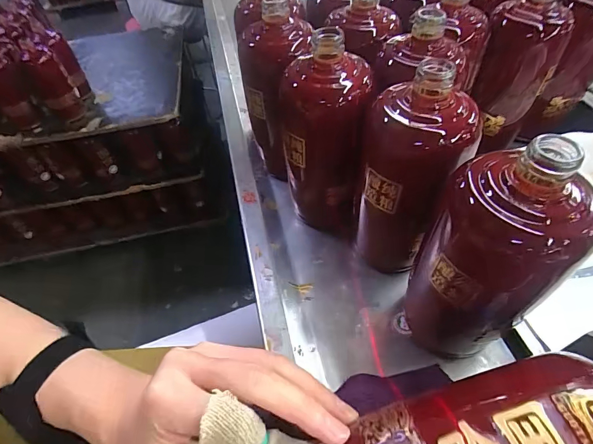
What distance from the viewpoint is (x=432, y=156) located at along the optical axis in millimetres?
256

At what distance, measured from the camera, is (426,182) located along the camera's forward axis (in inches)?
10.89

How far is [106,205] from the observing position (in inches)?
43.98

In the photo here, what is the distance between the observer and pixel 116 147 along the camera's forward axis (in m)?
0.96

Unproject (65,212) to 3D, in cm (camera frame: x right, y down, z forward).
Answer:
(-70.1, -2.9, 108.0)

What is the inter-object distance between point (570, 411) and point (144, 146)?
3.445ft

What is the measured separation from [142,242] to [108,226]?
122 millimetres

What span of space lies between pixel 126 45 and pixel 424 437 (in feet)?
4.47

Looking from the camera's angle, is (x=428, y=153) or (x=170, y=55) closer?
(x=428, y=153)

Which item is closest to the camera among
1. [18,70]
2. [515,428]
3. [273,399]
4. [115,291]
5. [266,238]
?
[515,428]

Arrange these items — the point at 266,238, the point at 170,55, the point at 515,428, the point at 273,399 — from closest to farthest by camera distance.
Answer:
the point at 515,428, the point at 273,399, the point at 266,238, the point at 170,55

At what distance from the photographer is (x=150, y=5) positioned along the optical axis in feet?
4.25

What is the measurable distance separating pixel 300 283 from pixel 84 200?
0.97 m

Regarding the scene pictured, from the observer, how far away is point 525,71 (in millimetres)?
395

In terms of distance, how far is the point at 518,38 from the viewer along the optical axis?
0.37 meters

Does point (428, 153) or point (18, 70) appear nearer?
point (428, 153)

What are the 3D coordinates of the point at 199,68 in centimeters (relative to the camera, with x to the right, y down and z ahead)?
(-47.5, -75.2, 174.4)

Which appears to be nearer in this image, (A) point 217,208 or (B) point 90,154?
(B) point 90,154

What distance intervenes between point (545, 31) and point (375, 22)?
0.17 meters

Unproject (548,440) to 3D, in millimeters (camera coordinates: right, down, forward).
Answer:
(103, 90, 147)

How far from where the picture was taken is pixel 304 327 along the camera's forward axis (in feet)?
1.06

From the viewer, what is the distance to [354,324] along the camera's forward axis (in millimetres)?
324

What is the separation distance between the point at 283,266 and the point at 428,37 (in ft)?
0.79
